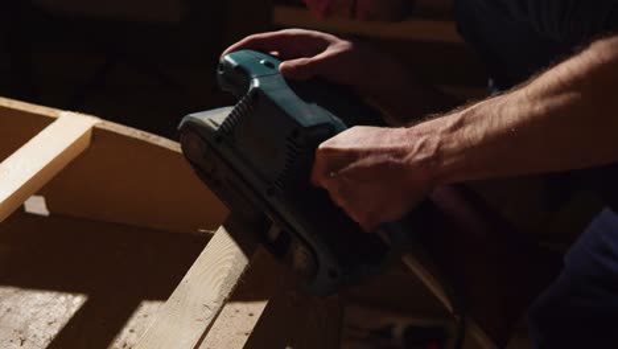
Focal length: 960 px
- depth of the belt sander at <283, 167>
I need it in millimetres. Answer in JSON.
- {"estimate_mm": 1042}
